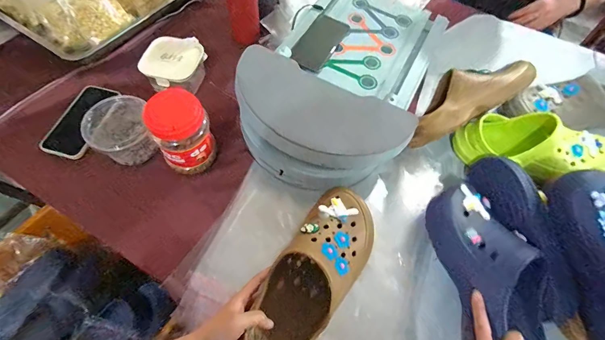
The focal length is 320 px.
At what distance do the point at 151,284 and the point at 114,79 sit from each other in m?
0.444

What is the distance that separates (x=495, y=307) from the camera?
1.345 feet

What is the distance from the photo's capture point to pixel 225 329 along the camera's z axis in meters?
0.401

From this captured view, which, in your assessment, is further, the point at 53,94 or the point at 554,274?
the point at 53,94

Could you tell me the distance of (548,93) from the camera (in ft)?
2.074

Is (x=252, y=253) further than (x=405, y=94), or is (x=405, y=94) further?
(x=405, y=94)

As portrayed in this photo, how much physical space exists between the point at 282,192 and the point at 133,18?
0.513 meters

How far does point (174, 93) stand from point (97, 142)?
0.632 feet

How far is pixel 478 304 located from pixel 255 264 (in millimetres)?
329

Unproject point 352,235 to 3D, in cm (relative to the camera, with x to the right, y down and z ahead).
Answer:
(7.7, 10.2, 48.8)

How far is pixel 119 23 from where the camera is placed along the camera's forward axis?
2.213 feet

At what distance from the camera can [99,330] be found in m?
0.626

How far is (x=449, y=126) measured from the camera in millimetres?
568

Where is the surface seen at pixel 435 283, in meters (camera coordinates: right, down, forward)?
(0.211, 0.180, 0.501)

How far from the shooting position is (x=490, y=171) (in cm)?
53.6

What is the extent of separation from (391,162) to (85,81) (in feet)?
2.067

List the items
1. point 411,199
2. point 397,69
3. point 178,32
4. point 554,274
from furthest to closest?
point 178,32
point 397,69
point 411,199
point 554,274

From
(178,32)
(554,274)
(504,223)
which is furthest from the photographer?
(178,32)

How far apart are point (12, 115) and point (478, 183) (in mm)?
861

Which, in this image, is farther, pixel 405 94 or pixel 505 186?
pixel 405 94

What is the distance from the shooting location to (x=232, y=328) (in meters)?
0.402

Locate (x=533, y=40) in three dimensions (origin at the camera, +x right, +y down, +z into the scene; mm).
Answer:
(588, -329, 805)

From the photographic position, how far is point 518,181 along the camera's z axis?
1.612 feet
